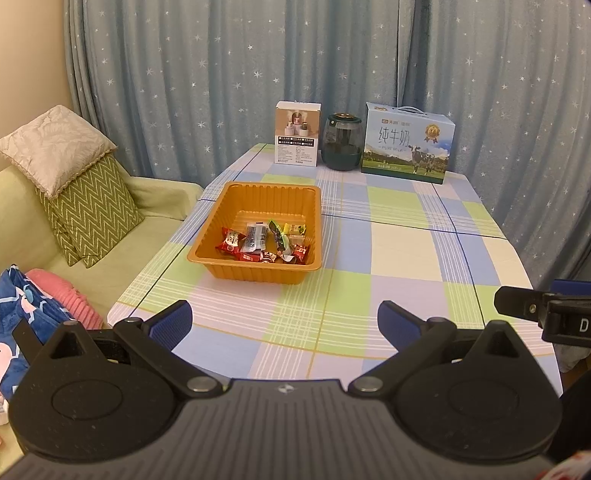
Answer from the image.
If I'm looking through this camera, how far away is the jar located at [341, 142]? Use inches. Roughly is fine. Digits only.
31
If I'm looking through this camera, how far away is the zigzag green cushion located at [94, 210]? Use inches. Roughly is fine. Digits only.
36
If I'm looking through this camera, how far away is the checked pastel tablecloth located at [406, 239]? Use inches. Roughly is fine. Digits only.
23
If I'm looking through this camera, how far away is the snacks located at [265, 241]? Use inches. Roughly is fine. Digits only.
21
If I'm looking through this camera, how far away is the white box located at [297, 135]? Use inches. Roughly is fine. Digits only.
32
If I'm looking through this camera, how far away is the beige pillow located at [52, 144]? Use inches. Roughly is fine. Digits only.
29
